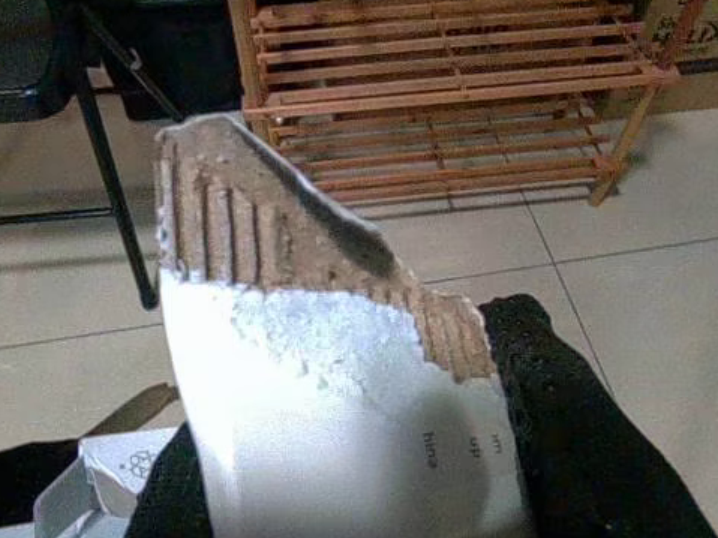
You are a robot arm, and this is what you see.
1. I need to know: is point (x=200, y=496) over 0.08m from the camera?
No.
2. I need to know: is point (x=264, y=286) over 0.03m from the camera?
Yes.
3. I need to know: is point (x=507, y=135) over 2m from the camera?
No.
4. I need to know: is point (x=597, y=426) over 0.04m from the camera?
Yes.
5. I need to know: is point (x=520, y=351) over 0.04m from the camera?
Yes.
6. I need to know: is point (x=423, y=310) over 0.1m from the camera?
No.
